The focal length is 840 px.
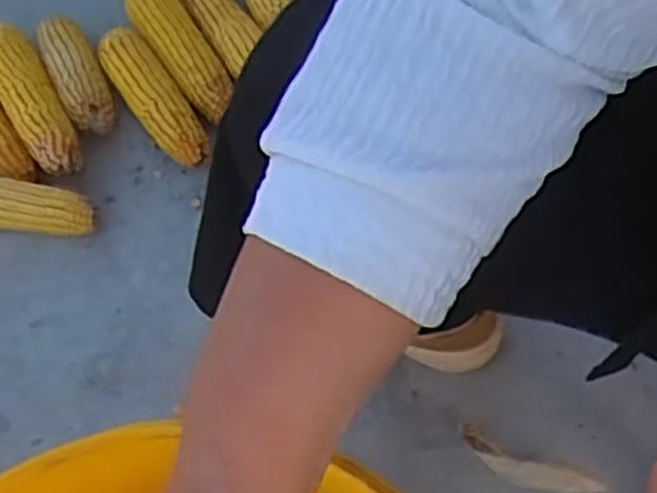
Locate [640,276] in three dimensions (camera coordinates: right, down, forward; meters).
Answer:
(0.153, 0.014, 0.402)

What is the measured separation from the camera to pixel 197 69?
0.814m

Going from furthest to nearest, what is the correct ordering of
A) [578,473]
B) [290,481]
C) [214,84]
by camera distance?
[214,84] > [578,473] > [290,481]

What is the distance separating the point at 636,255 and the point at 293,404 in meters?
0.208

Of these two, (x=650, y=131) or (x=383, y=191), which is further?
(x=650, y=131)

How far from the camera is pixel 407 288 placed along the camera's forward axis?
10.92 inches

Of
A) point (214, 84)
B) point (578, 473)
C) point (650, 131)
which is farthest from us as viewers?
point (214, 84)

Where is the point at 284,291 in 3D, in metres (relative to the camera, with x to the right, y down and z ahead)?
(-0.014, 0.014, 0.273)

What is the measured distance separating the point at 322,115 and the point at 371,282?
57mm

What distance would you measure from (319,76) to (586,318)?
22.7cm

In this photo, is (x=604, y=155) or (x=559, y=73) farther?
(x=604, y=155)

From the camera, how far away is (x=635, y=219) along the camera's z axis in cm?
37.9

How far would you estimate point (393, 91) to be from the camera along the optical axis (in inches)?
10.62

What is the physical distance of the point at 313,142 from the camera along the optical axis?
274mm

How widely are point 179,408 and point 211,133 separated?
25.2 centimetres

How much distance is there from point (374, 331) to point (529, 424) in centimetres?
47.0

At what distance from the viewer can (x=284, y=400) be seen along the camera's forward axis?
265 millimetres

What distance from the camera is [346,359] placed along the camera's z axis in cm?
27.5

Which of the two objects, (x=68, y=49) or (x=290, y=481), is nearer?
(x=290, y=481)

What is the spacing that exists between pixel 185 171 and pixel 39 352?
209 mm

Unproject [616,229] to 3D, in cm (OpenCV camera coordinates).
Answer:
(13.4, -0.8, 38.3)

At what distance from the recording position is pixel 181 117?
803mm

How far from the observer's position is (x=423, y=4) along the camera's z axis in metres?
0.265
